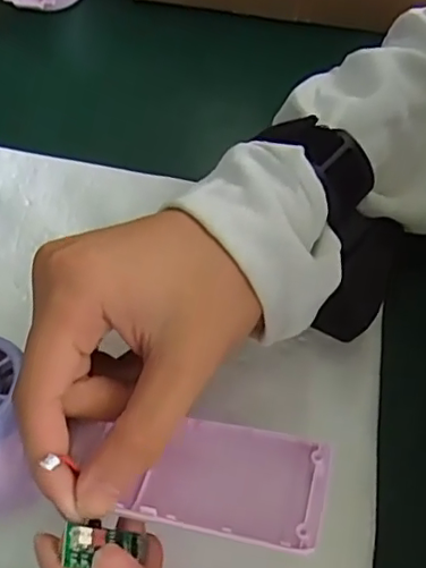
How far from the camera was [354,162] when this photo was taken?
284mm

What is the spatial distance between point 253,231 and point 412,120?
11.4 centimetres

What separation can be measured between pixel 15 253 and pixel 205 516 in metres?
0.176

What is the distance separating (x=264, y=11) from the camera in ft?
1.405

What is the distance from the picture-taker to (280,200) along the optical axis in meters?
0.256

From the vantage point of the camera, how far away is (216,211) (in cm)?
24.6

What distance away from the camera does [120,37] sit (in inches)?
16.91

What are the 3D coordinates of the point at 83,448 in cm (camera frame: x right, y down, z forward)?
(-4.9, 6.2, 23.8)

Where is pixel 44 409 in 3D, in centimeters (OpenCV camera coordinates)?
(-5.7, 4.3, 21.6)

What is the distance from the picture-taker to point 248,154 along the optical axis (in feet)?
0.895

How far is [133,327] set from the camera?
224mm

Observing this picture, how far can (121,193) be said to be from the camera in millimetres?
355

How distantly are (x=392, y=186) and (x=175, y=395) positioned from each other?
0.151 metres

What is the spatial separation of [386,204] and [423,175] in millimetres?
24

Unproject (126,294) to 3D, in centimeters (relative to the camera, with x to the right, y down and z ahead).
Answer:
(-2.9, 0.3, 21.5)

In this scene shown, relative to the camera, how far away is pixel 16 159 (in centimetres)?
35.6

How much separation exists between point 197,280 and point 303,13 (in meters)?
0.274

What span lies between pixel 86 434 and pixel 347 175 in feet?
0.510
